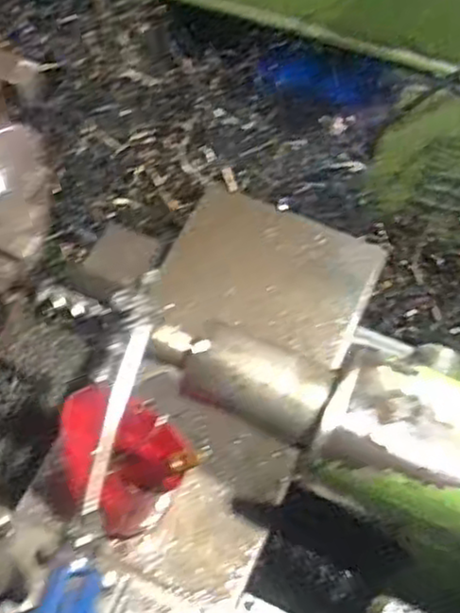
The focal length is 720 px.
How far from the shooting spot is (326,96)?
1.665 m

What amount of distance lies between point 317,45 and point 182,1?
0.295m

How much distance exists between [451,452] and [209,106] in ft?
3.561

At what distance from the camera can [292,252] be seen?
2.730ft

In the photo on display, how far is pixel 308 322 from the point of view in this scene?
79.2cm

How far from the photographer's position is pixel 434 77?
151.7 cm

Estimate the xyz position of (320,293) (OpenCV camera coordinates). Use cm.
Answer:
(9.3, -0.9, 81.0)

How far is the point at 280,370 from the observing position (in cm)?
55.1

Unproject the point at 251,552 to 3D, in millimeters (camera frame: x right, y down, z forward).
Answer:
(19, 220, 629)

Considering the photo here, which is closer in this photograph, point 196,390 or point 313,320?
point 196,390

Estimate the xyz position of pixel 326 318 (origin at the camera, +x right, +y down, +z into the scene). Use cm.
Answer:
(9.9, 1.7, 79.9)

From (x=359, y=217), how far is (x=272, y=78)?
40.8 cm

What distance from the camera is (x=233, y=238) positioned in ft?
2.714

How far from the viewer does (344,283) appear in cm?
83.3

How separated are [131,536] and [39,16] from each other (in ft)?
3.716

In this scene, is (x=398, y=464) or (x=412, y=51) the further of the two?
(x=412, y=51)

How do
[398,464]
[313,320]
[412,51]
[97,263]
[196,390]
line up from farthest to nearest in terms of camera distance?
[412,51] > [97,263] > [313,320] > [196,390] > [398,464]

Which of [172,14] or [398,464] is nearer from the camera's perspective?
[398,464]

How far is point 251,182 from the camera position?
4.249 feet

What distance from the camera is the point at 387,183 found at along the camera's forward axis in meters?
1.680

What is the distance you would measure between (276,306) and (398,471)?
0.318m

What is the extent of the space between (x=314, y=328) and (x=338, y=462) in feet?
0.910

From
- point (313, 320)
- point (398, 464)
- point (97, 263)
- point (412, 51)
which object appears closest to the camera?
point (398, 464)
